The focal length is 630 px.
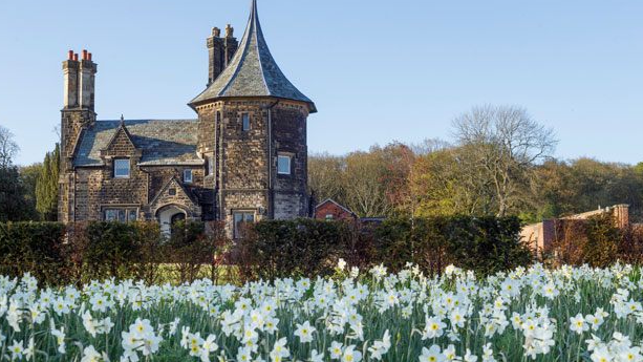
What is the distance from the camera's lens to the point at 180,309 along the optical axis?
667 cm

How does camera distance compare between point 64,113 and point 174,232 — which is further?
point 64,113

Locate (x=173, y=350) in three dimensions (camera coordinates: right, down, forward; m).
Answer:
(-1.07, 1.23, 4.59)

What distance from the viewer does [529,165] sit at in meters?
47.8

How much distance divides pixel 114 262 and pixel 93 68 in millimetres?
27858

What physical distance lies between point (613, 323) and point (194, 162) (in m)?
29.7

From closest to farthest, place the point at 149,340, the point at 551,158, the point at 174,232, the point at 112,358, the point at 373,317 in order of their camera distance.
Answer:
the point at 149,340 < the point at 112,358 < the point at 373,317 < the point at 174,232 < the point at 551,158

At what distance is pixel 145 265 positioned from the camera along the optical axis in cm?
1342

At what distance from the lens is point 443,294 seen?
225 inches

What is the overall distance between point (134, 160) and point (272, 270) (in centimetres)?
2437

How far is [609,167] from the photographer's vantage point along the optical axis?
192ft

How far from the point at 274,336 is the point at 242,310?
2.77 feet

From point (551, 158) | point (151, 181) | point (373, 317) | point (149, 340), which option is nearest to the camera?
point (149, 340)

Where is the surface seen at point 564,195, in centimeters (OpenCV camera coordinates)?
(1941, 117, 5058)

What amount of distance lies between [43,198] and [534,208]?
38.3 metres

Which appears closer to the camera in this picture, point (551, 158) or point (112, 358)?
point (112, 358)

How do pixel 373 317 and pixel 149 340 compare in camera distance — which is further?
pixel 373 317

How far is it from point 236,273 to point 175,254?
1.35 m

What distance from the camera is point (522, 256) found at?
1319 cm

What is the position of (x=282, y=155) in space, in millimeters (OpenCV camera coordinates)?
(-2043, -1325, 33336)

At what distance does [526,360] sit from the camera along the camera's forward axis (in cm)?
438

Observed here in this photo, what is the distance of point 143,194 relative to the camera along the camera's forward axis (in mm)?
35071

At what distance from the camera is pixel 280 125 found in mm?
33300
